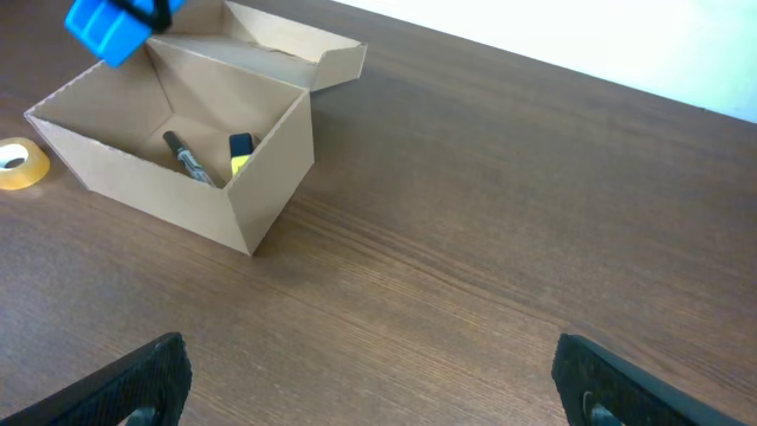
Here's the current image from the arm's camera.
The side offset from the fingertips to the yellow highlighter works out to 15.1 centimetres to the left.
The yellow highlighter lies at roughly 42.4 centimetres from the camera.
